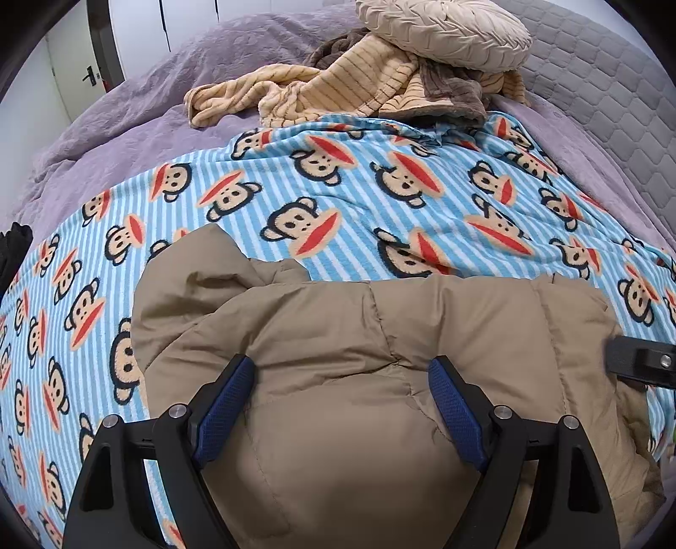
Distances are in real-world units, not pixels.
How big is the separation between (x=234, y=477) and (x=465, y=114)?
0.45 meters

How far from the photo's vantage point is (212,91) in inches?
14.15

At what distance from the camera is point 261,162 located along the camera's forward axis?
29.8 cm

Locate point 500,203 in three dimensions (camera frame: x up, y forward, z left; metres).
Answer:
(0.101, 0.257, -0.190)

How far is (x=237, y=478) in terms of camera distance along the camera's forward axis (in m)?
0.08

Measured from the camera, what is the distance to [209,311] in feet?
0.40

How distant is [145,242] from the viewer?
0.809 ft

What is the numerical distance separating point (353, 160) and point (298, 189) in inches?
2.95

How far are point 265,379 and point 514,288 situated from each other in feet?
0.43

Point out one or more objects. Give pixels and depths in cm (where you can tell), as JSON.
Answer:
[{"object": "blue striped blanket", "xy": [347, 203], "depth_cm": 27.6}, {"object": "crumpled cream ribbed throw", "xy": [338, 92], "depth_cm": 35.4}, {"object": "lilac bedspread", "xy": [126, 106]}, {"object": "beige pleated cushion", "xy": [444, 29]}]

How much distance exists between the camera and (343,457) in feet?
0.26

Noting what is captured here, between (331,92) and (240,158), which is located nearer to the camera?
(240,158)

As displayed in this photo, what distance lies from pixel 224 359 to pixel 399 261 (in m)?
0.17

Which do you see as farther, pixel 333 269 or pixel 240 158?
pixel 240 158

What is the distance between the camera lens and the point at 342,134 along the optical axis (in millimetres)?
308

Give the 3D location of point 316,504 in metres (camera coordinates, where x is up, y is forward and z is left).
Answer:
(-0.080, 0.071, 0.009)

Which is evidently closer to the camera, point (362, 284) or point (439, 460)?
point (439, 460)

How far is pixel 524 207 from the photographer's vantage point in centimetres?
25.8
